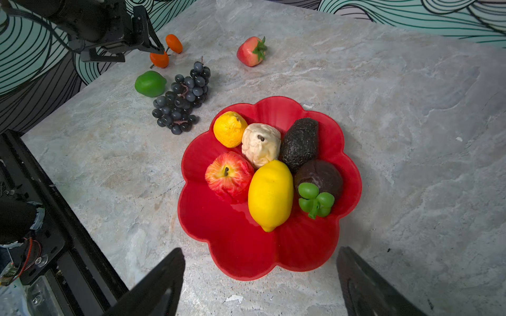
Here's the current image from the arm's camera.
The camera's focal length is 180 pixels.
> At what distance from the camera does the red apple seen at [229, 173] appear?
24.3 cm
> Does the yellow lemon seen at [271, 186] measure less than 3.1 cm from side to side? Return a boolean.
False
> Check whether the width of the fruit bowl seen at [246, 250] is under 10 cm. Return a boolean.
False
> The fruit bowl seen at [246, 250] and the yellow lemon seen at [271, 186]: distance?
8.5 cm
